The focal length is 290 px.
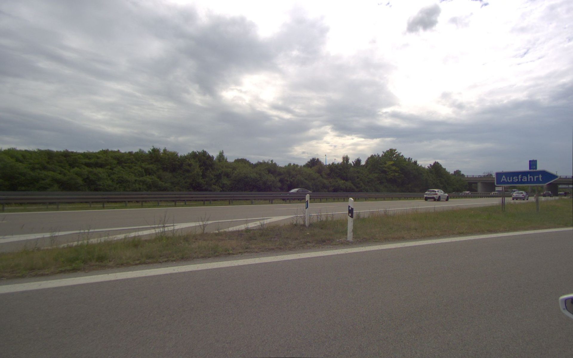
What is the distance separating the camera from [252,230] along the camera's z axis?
8.23m

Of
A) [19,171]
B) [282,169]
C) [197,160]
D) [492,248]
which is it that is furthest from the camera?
[282,169]

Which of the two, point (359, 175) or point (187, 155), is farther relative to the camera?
point (359, 175)

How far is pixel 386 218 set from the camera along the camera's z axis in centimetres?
1159

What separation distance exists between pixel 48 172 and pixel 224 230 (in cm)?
3011

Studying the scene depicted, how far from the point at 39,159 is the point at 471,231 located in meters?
37.0

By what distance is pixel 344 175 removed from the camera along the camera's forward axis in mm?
66225

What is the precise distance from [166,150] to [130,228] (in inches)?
1441

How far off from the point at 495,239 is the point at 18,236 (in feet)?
39.6

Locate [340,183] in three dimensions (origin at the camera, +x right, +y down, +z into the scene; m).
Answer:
(10.53, 0.54, 59.82)

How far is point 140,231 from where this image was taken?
26.5ft

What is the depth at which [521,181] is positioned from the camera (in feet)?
65.9

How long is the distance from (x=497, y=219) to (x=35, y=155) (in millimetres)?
40266

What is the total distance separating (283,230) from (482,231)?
6.11m

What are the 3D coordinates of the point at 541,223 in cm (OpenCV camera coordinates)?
(945, 154, 1098)

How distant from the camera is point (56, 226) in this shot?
8500 millimetres

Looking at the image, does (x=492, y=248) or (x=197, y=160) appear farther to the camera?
(x=197, y=160)

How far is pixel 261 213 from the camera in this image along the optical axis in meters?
13.5

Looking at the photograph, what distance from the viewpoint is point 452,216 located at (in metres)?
13.8

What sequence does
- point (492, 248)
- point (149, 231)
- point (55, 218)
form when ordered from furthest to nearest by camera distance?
point (55, 218) → point (149, 231) → point (492, 248)

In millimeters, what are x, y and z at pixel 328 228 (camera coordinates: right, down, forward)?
(1245, 1399, 9109)

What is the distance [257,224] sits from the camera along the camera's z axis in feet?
30.0

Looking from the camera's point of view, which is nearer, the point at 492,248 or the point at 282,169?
the point at 492,248
